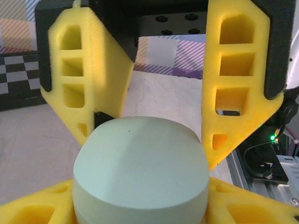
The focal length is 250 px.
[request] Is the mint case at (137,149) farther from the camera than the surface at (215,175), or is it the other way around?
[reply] The surface at (215,175).
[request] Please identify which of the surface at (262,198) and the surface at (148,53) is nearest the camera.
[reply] The surface at (262,198).
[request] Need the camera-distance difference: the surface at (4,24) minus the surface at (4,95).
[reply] Approx. 24.3 centimeters.
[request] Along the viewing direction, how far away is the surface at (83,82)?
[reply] Approx. 9.6 centimeters.
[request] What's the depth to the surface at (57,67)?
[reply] Approx. 9.8 centimeters.
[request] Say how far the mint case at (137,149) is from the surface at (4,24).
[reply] Approx. 79.1 centimeters.
